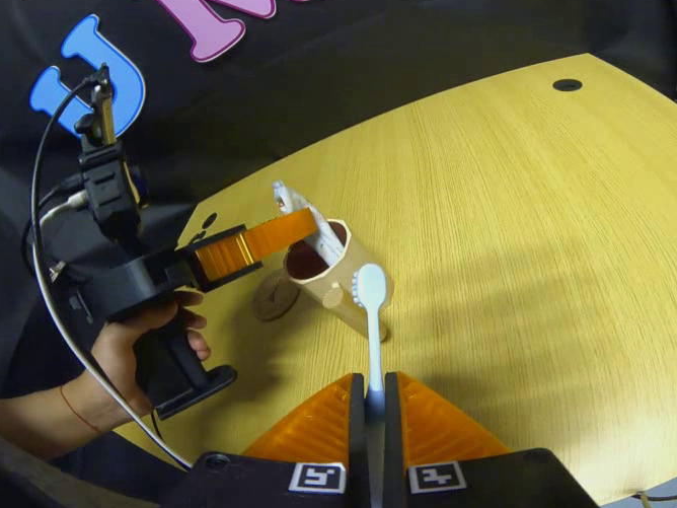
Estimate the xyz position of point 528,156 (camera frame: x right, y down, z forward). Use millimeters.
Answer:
(232, -135, 335)

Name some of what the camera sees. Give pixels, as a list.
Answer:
- toothbrush [372, 319]

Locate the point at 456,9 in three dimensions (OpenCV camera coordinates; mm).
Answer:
(189, -474, 378)

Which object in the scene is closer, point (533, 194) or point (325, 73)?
point (533, 194)

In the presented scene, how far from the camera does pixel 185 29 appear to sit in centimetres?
39.5

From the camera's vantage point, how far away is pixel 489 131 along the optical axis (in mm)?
409

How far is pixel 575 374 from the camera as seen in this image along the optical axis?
0.586 ft

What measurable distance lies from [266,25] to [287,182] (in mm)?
360

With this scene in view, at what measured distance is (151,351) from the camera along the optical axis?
20.2 centimetres

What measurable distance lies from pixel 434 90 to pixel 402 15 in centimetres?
19.8

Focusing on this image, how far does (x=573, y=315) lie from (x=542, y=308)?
0.028m

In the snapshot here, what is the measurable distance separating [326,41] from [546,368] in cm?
61.0

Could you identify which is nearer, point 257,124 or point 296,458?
point 296,458

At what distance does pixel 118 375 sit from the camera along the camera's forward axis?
0.164 meters

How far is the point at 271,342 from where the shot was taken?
1.295 ft

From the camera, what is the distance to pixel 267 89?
552 mm

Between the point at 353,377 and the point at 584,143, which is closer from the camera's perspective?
the point at 353,377

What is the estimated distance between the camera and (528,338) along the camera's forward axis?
221 millimetres
